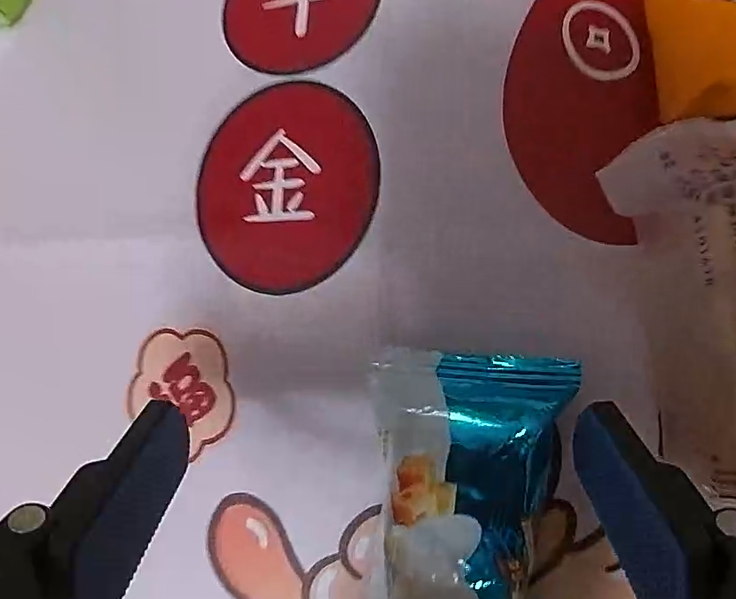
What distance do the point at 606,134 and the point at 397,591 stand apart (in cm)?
12.9

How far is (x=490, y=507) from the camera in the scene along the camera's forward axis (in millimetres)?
112

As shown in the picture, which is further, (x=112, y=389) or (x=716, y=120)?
(x=112, y=389)

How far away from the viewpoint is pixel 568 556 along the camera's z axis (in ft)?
0.407

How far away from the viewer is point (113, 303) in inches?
6.00

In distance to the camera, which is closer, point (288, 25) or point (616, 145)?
point (616, 145)

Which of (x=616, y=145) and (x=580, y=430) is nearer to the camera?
(x=580, y=430)

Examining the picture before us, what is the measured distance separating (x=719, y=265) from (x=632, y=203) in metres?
0.032

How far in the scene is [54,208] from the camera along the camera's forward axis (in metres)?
0.161

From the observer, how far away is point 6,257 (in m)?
0.162

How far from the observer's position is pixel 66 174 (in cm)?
16.2

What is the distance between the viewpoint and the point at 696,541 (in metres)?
0.066

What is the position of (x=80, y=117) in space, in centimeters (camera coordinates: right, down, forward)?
(-10.1, -6.2, 16.5)

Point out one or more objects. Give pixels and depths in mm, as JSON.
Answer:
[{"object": "pink counter", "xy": [25, 239], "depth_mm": 162}]

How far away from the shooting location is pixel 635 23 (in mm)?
139

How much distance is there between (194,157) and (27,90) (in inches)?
3.59

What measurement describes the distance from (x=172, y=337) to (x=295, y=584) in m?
0.077

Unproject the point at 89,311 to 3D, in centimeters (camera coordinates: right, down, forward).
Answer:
(-8.6, 0.5, 15.4)
